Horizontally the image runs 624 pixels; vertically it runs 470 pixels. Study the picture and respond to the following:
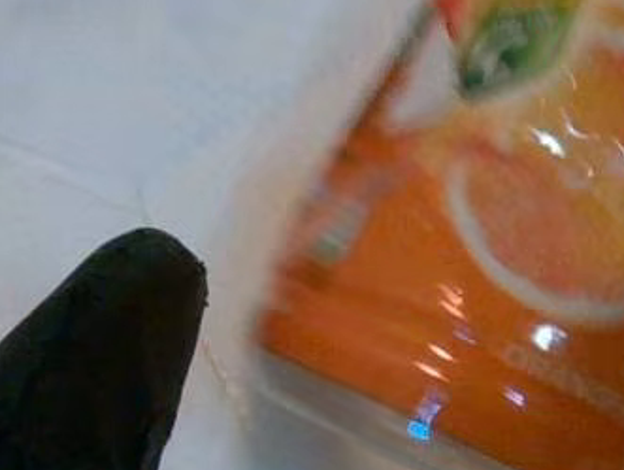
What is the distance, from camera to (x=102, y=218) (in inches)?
6.04

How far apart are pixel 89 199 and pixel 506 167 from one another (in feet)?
0.306

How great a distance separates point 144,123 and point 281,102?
0.093 feet

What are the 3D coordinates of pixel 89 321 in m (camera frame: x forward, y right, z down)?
(0.079, -0.022, 0.009)

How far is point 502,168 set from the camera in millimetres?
90

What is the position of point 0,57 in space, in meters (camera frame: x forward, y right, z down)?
(0.170, -0.065, -0.038)

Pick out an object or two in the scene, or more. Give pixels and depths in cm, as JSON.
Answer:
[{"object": "bottle", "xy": [579, 144], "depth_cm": 8.9}]

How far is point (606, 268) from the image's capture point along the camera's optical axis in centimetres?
8.6

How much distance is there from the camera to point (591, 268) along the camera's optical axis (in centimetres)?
8.6

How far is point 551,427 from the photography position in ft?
0.271

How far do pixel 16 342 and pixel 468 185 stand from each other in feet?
0.168

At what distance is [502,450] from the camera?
0.275ft

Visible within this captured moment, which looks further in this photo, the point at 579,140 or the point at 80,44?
the point at 80,44

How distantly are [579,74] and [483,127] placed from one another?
14 millimetres

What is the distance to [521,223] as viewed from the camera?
87 mm

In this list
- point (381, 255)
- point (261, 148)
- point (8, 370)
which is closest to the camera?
point (8, 370)

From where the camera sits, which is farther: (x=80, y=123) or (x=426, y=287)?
(x=80, y=123)

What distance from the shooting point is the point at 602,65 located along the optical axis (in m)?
0.092
